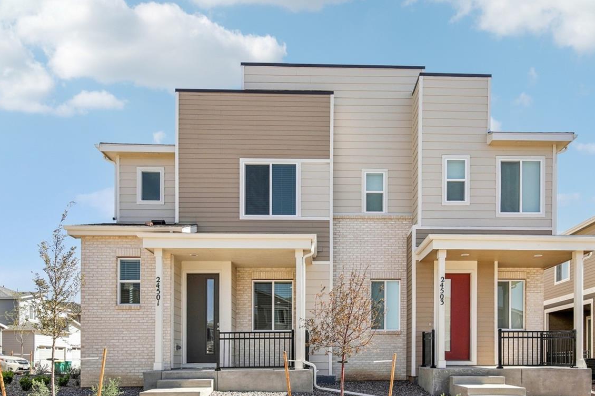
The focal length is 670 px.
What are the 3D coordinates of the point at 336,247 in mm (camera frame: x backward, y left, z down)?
(-17508, -1031, 1313)

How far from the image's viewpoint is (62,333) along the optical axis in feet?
44.3

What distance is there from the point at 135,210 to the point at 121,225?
73.3 inches

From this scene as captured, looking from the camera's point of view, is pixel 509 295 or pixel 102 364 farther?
pixel 509 295

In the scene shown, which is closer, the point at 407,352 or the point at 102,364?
the point at 102,364

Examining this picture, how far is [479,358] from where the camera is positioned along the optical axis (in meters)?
16.3

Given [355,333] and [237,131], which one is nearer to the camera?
[355,333]

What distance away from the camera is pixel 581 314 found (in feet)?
47.4

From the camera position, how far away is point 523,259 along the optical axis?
15864 mm

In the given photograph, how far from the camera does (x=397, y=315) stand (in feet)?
56.9

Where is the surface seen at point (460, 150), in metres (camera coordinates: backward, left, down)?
(-16.84, -4.16, -1.22)

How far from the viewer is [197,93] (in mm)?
17537

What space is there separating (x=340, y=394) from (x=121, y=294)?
237 inches

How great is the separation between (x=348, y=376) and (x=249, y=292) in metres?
3.34

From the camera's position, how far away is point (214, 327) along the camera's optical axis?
1645 centimetres

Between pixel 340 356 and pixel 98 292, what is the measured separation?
20.1 feet

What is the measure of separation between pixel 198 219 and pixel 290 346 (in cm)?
408

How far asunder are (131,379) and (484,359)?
848 centimetres

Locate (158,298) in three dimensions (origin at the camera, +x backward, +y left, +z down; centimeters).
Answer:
(-1476, 301, 219)

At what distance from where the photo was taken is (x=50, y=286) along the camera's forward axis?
13.3 metres

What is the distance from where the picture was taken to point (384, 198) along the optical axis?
58.5 feet
